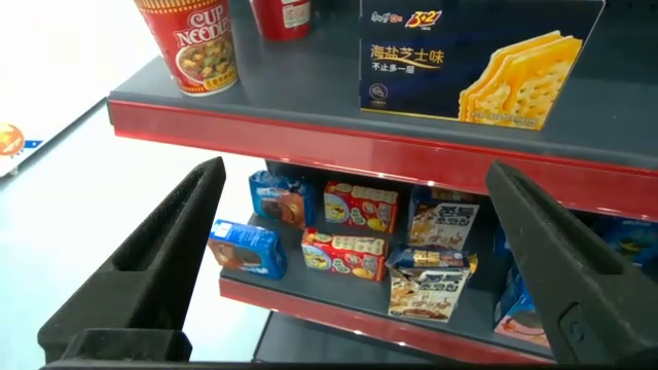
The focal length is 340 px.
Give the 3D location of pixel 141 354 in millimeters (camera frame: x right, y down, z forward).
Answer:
(-35, 31, 63)

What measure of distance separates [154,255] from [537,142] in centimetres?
29.3

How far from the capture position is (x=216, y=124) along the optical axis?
355 mm

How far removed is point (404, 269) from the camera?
0.492 metres

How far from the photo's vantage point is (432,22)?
254mm

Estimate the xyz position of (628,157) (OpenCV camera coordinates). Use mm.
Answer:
(230, -25, 258)

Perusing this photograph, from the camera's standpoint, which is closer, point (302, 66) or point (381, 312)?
point (302, 66)

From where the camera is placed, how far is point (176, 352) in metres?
0.067

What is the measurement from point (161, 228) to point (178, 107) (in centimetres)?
31.1

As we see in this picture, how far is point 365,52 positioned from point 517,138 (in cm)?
14.7

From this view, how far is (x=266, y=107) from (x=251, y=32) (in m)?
0.191

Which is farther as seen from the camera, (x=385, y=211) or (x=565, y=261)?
(x=385, y=211)

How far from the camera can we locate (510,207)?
11.3 cm

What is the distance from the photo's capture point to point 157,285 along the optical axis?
0.256 feet

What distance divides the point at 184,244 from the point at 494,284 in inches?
25.52

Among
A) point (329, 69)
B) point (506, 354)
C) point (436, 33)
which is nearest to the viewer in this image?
point (436, 33)

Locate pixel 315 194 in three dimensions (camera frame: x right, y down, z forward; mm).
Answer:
(-31, 10, 734)

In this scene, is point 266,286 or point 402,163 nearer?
point 402,163

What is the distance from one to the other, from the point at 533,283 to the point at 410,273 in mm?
407

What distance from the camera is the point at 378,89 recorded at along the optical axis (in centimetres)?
30.7

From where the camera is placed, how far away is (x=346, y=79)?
36.2cm

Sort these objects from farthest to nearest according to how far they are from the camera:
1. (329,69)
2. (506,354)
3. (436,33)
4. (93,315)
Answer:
(506,354) > (329,69) > (436,33) > (93,315)

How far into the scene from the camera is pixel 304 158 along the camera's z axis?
34.4 centimetres
